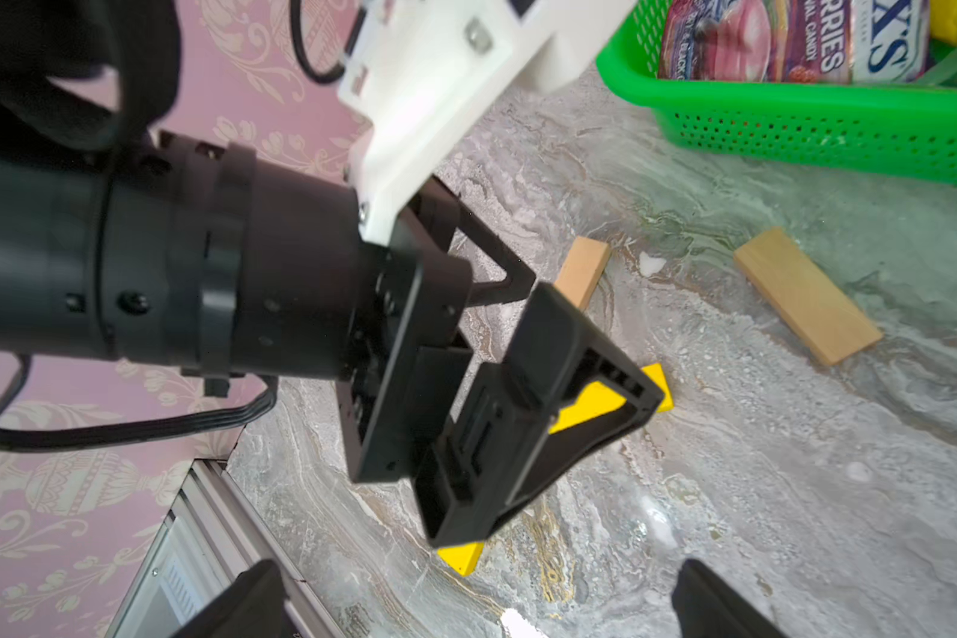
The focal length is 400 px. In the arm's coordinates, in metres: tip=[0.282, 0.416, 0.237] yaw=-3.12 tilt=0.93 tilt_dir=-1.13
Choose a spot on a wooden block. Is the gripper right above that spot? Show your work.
Wooden block: pixel (823, 316)
Where the gripper would land: (629, 540)
Error right in the image ≈ 0.131 m
Error up in the image ≈ 0.122 m
Image right, in the arm's axes = (cos(yaw), sin(yaw)) = (cos(-3.12), sin(-3.12)) = (-1.000, -0.022)
Image up, in the arm's axes = (-sin(yaw), cos(yaw)) = (0.022, -1.000)
Move = error right × image right + error up × image up = 0.131 × (-1.000, -0.022) + 0.122 × (0.022, -1.000) = (-0.128, -0.125) m
New position = tip + move = (0.282, 0.416) + (-0.128, -0.125) = (0.154, 0.291) m
Length of the move = √((-0.128)² + (-0.125)²) = 0.179 m
Lined up (within 0.02 m)? 0.179 ≥ 0.02, so no
